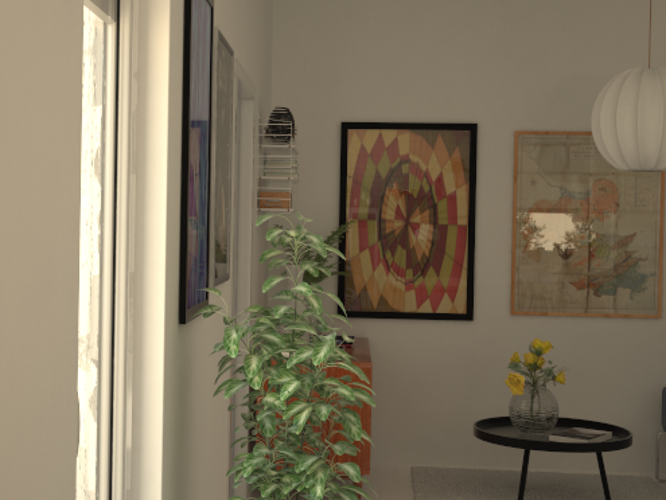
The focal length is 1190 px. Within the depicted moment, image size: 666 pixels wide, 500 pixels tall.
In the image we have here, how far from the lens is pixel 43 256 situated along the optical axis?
1797 millimetres

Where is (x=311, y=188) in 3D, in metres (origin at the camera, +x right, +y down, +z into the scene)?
(-0.13, -0.36, 6.95)

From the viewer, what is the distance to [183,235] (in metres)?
3.26

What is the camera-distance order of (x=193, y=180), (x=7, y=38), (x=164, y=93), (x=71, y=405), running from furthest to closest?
(x=193, y=180) → (x=164, y=93) → (x=71, y=405) → (x=7, y=38)

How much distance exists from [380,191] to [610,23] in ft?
5.27

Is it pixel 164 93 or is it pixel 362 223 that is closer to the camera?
pixel 164 93

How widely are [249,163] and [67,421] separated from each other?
3.68 m

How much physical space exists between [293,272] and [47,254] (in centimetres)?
425

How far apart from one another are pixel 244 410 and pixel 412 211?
186cm

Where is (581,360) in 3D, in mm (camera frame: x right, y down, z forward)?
(1413, 633, 6959)

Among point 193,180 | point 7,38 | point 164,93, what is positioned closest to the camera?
point 7,38

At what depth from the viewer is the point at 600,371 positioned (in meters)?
6.96

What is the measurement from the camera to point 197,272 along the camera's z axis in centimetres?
353

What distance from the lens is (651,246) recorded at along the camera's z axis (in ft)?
22.7

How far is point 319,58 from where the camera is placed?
6.93m

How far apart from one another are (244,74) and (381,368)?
2491 millimetres

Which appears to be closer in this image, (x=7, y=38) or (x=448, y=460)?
(x=7, y=38)

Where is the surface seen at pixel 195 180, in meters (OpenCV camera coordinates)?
(-0.40, -0.20, 3.45)

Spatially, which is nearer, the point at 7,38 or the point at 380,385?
the point at 7,38

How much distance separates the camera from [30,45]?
1693mm

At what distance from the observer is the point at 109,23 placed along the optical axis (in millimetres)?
2830

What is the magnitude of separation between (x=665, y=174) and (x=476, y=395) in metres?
1.65

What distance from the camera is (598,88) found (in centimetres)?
692
